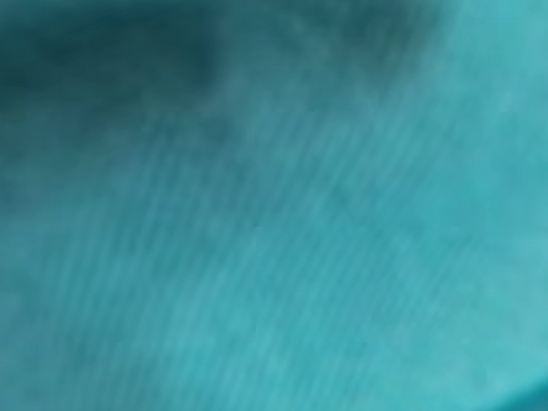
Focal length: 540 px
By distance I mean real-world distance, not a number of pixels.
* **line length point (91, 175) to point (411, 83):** 3.0 cm
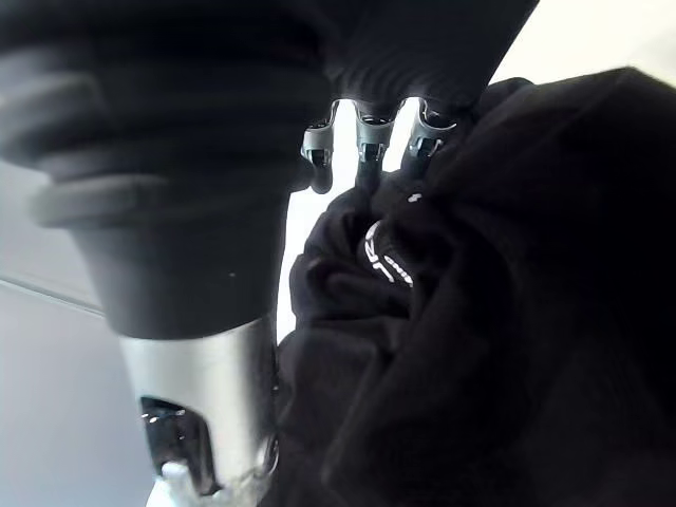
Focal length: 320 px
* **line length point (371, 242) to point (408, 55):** 8.7 cm
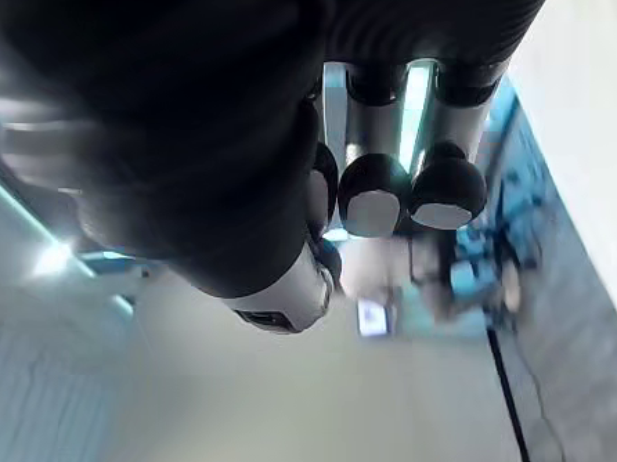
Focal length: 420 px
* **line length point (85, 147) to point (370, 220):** 9.5 cm
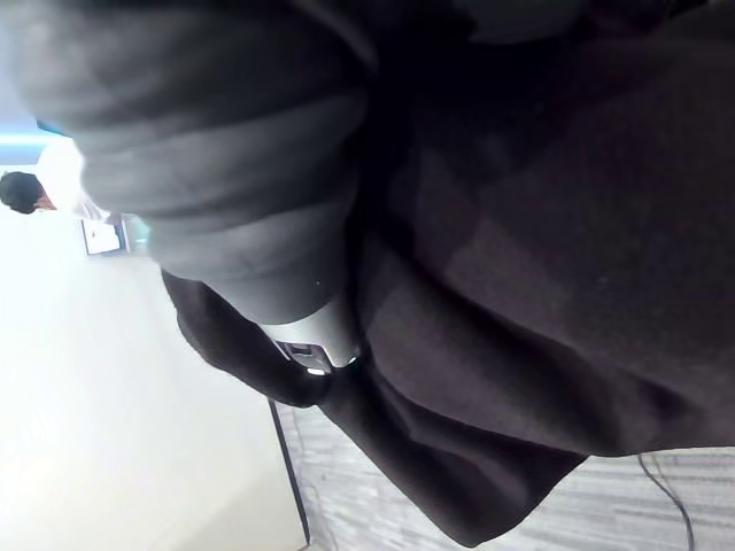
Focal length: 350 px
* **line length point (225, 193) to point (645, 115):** 7.7 cm
